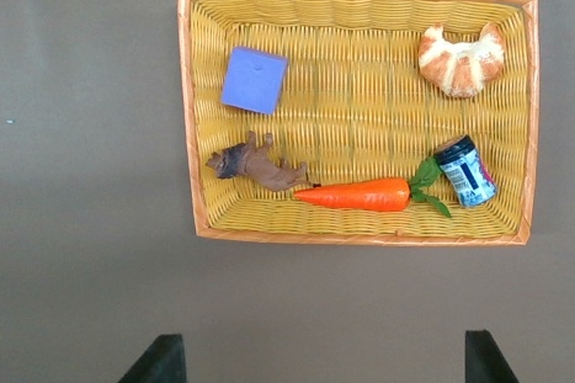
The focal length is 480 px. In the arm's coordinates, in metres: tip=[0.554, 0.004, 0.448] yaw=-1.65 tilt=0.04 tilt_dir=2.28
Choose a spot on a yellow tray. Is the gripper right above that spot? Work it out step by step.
Yellow tray: pixel (360, 115)
Where the gripper would land: (357, 161)
Gap right in the image ≈ 0.005 m
Gap up in the image ≈ 0.058 m
Image right, in the arm's axes = (cos(yaw), sin(yaw)) = (cos(-1.65), sin(-1.65)) = (-0.079, -0.997)
Image up, in the arm's axes = (-sin(yaw), cos(yaw)) = (0.997, -0.079)
Move = gap right × image right + gap up × image up = 0.005 × (-0.079, -0.997) + 0.058 × (0.997, -0.079) = (0.057, -0.010) m
New position = tip + move = (0.554, 0.004) + (0.057, -0.010) = (0.611, -0.006) m
Length of the move = √(0.057² + (-0.010)²) = 0.058 m
Lined up (within 0.02 m)? 0.058 ≥ 0.02, so no
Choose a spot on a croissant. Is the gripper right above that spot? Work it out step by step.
Croissant: pixel (458, 68)
Where the gripper would land: (357, 161)
Gap right in the image ≈ 0.119 m
Gap up in the image ≈ 0.112 m
Image right, in the arm's axes = (cos(yaw), sin(yaw)) = (cos(-1.65), sin(-1.65)) = (-0.079, -0.997)
Image up, in the arm's axes = (-sin(yaw), cos(yaw)) = (0.997, -0.079)
Move = gap right × image right + gap up × image up = 0.119 × (-0.079, -0.997) + 0.112 × (0.997, -0.079) = (0.102, -0.127) m
New position = tip + move = (0.554, 0.004) + (0.102, -0.127) = (0.656, -0.123) m
Length of the move = √(0.102² + (-0.127)²) = 0.163 m
Lined up (within 0.02 m)? 0.163 ≥ 0.02, so no
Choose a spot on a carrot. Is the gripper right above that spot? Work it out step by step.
Carrot: pixel (384, 193)
Where the gripper would land: (357, 161)
Gap right in the image ≈ 0.034 m
Gap up in the image ≈ -0.036 m
Image right, in the arm's axes = (cos(yaw), sin(yaw)) = (cos(-1.65), sin(-1.65)) = (-0.079, -0.997)
Image up, in the arm's axes = (-sin(yaw), cos(yaw)) = (0.997, -0.079)
Move = gap right × image right + gap up × image up = 0.034 × (-0.079, -0.997) + (-0.036) × (0.997, -0.079) = (-0.039, -0.031) m
New position = tip + move = (0.554, 0.004) + (-0.039, -0.031) = (0.515, -0.027) m
Length of the move = √((-0.039)² + (-0.031)²) = 0.050 m
Lined up (within 0.02 m)? 0.050 ≥ 0.02, so no
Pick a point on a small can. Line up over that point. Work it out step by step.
Small can: pixel (458, 158)
Where the gripper would land: (357, 161)
Gap right in the image ≈ 0.121 m
Gap up in the image ≈ 0.008 m
Image right, in the arm's axes = (cos(yaw), sin(yaw)) = (cos(-1.65), sin(-1.65)) = (-0.079, -0.997)
Image up, in the arm's axes = (-sin(yaw), cos(yaw)) = (0.997, -0.079)
Move = gap right × image right + gap up × image up = 0.121 × (-0.079, -0.997) + 0.008 × (0.997, -0.079) = (-0.002, -0.121) m
New position = tip + move = (0.554, 0.004) + (-0.002, -0.121) = (0.552, -0.117) m
Length of the move = √((-0.002)² + (-0.121)²) = 0.121 m
Lined up to begin with (within 0.02 m)? 0.121 ≥ 0.02, so no
